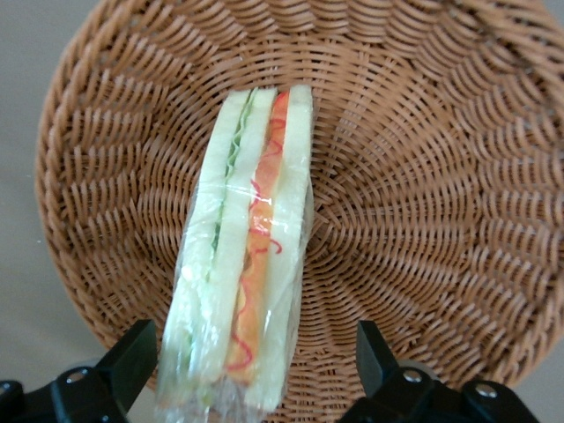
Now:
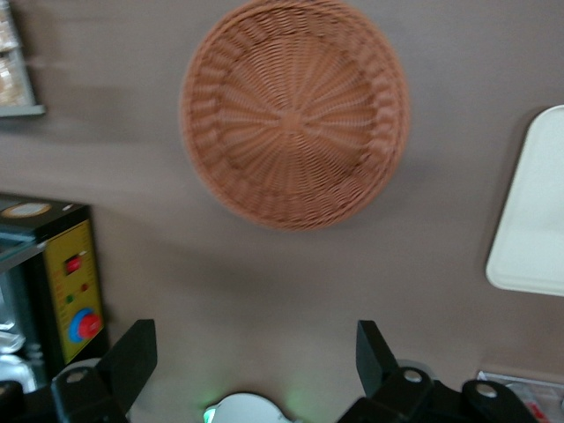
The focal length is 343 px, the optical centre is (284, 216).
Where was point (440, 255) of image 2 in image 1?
out of view
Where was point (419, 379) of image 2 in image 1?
on the gripper
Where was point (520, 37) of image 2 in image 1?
out of view
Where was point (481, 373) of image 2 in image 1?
out of view
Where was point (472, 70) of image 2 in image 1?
out of view
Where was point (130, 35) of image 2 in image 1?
out of view
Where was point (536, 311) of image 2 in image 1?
out of view
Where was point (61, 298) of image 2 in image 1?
out of view
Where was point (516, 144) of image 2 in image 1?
out of view
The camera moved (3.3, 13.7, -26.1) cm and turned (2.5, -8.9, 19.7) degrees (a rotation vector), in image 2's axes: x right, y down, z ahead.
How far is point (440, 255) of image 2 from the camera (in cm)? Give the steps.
Same point in image 1: out of view, so can't triangulate
Depth by eye ≈ 52.0 cm
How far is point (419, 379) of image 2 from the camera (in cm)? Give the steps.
Same point in image 1: it moves with the camera, so can't triangulate
Depth by eye ≈ 10.1 cm
